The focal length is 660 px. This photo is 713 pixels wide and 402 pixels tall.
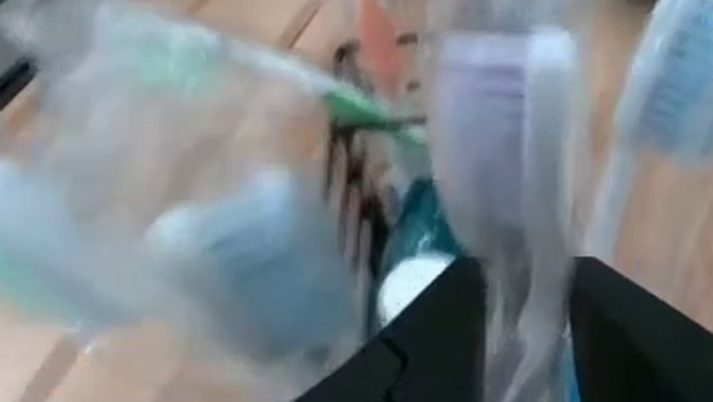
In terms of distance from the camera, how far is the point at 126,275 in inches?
3.75

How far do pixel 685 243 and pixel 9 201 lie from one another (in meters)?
0.254

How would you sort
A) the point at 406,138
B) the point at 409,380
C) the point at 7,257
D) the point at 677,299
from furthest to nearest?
the point at 677,299 > the point at 406,138 > the point at 7,257 > the point at 409,380

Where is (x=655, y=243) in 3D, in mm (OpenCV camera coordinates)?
(128, 19, 267)

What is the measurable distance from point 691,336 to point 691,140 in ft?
0.115

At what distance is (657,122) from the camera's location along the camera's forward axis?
0.096 metres

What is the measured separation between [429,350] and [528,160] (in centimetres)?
4.8

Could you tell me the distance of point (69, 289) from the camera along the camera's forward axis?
0.094 m

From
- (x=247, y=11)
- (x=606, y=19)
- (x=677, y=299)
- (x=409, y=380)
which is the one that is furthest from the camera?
(x=247, y=11)

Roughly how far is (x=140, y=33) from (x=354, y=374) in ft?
0.372

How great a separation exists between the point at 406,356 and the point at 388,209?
182 millimetres

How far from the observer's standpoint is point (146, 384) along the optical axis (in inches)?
11.13

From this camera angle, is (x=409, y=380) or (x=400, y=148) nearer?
(x=409, y=380)

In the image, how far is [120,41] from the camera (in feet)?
0.500

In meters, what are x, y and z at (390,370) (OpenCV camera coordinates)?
(0.004, 0.017, 0.067)

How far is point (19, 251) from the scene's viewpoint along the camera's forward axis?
3.53 inches

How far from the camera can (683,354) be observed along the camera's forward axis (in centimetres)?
6.6

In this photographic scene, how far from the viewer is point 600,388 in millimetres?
83

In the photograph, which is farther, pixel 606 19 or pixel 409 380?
pixel 606 19

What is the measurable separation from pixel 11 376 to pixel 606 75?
30.6 cm

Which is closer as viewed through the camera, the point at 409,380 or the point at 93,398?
the point at 409,380

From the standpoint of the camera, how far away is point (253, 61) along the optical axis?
174 millimetres

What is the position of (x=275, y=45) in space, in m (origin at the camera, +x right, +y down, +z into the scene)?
(-0.046, -0.092, 0.395)
